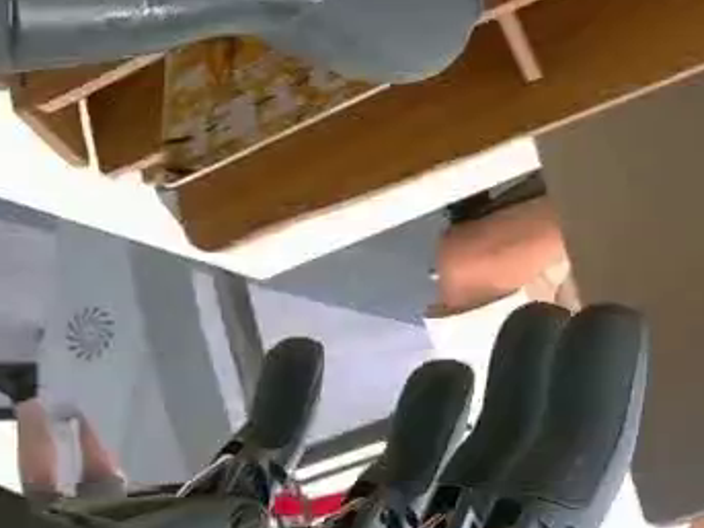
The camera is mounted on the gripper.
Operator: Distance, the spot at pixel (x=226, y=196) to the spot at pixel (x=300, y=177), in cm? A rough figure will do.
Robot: About 2 cm, straight-line.
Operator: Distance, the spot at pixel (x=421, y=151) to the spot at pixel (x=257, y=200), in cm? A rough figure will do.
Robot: About 5 cm, straight-line.
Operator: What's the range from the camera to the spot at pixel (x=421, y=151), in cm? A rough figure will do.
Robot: Somewhere near 23 cm.
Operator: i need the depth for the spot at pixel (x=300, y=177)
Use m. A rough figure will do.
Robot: I'd estimate 0.24 m.
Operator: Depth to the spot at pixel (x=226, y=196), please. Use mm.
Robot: Close to 249 mm.
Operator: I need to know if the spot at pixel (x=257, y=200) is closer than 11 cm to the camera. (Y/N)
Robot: N
